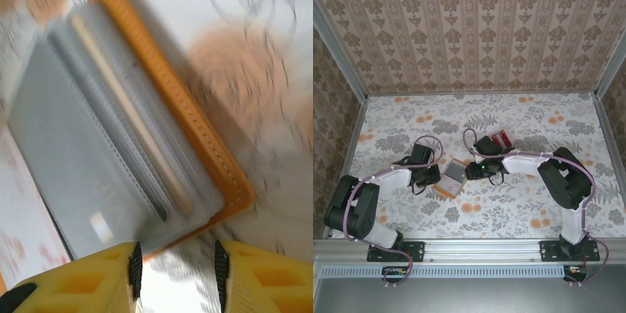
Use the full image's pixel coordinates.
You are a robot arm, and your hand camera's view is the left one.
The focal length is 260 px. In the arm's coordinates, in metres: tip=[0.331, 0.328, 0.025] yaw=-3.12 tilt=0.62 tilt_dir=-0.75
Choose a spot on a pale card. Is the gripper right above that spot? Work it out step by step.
Pale card: pixel (9, 207)
Where the gripper would land: (190, 243)
Gap right in the picture ~ -0.106 m
Gap up in the picture ~ 0.006 m
Picture right, in the arm's axes = (cos(yaw), sin(yaw)) = (cos(-3.12), sin(-3.12)) = (-1.000, -0.022)
Picture up, in the arm's axes = (-sin(yaw), cos(yaw)) = (0.022, -1.000)
Move = gap right * picture right + gap up * picture up = -0.106 * (-1.000, -0.022) + 0.006 * (0.022, -1.000) = (0.106, -0.004) m
Goal = tip + move = (0.331, 0.328) + (0.106, -0.004) = (0.437, 0.324) m
Distance to move = sqrt(0.106**2 + (-0.004)**2) = 0.106 m
Lined up (within 0.02 m)? 0.106 >= 0.02, so no
